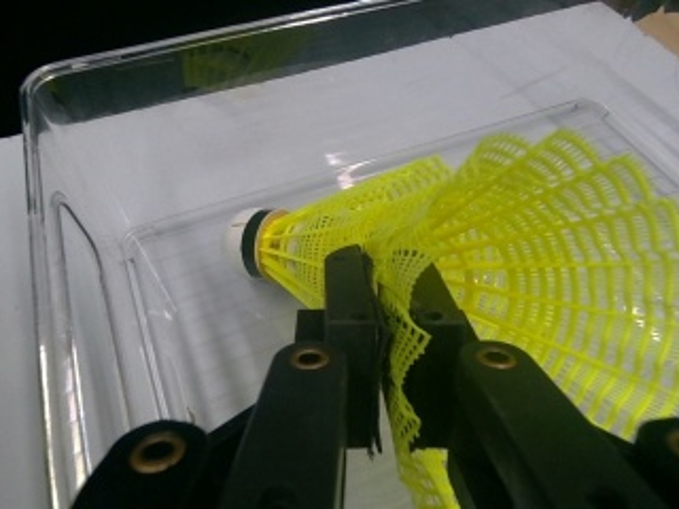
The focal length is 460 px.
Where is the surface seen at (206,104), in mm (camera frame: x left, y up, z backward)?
(69, 77, -237)

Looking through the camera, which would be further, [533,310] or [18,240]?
[18,240]

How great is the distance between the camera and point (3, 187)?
200 mm

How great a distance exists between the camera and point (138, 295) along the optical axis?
174mm

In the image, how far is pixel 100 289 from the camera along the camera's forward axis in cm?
17.5

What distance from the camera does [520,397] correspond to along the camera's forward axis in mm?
59

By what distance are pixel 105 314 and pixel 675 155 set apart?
27.7 centimetres

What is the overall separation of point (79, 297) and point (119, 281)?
0.015 m

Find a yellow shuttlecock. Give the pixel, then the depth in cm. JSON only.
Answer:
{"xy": [523, 264], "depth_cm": 13.1}

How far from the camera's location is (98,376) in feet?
0.515

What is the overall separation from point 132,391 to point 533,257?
134mm

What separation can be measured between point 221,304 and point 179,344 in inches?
0.83

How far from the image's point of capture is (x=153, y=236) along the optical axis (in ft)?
0.624

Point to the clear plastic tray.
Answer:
(77, 319)

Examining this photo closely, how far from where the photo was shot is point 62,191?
201 mm

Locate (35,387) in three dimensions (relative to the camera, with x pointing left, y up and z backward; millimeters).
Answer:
(103, -45, -154)

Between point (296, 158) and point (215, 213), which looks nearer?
point (215, 213)

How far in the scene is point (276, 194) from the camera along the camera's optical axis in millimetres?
207
